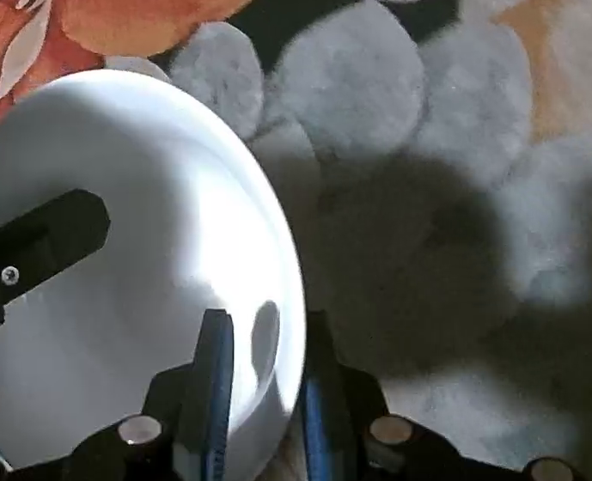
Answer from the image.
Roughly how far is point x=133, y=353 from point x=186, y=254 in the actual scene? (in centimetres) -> It comes to 3.9 centimetres.
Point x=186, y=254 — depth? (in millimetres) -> About 156 millimetres.
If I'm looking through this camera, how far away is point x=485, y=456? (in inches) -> Its depth is about 8.7 inches.
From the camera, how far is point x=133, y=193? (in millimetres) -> Estimated at 152 millimetres.
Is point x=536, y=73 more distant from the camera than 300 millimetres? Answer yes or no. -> No
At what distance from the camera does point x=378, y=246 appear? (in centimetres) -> Depth: 24.9 centimetres.
